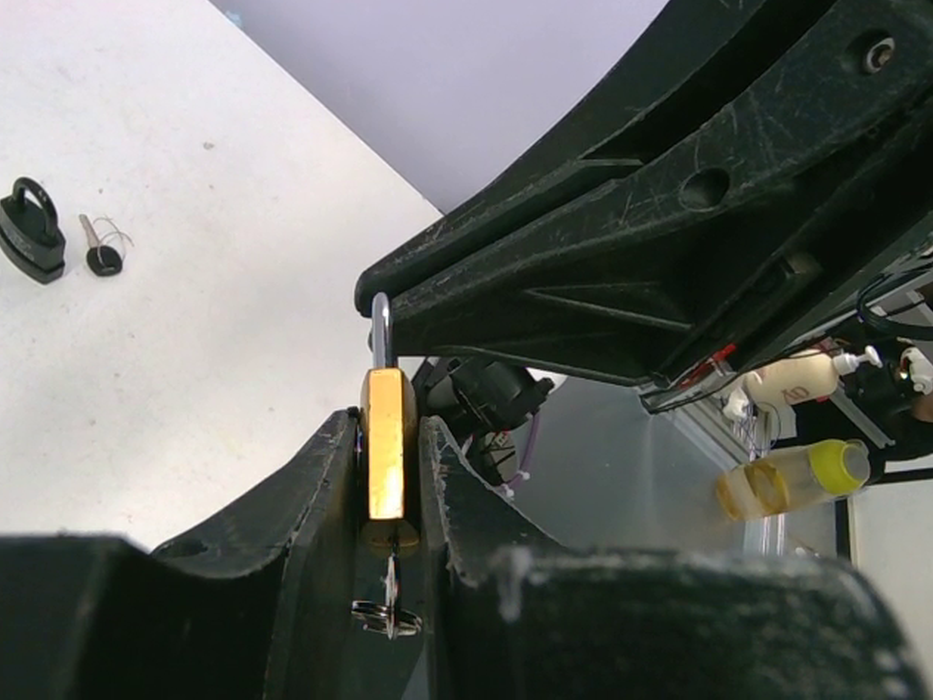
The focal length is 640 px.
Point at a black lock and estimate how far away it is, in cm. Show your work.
Location: (27, 228)
Edge pixels: (10, 193), (53, 279)
Size in pixels = √((53 − 10)² + (279 − 193)²) = 96 px
Real size ≈ 7.0 cm
Distance from the camera = focal length × real size / size in pixels = 640 × 7.0 / 96 = 46.7 cm
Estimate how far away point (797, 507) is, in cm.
81.2
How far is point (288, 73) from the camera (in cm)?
83.2
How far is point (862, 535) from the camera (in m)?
2.47
